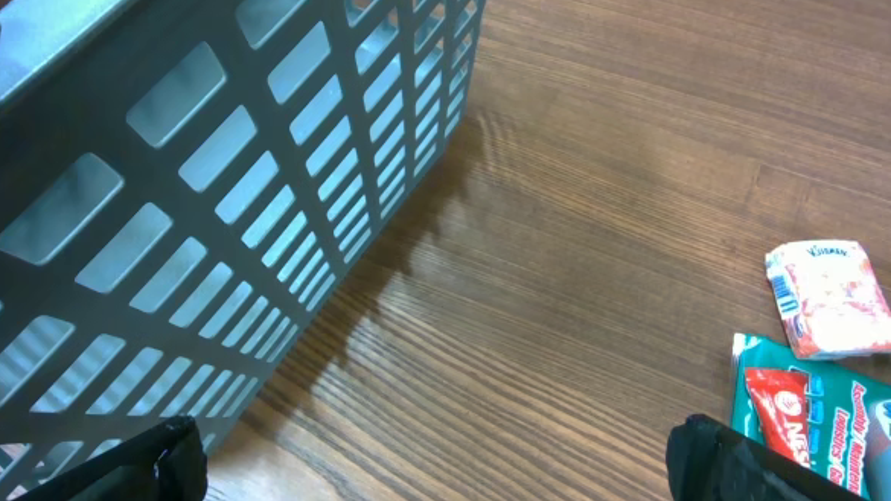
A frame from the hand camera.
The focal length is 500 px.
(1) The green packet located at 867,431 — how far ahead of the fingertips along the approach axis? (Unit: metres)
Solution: Approximately 0.15 m.
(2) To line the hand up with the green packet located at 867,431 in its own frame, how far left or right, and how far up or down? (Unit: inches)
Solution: The gripper should go 10 in to the right and 6 in down.
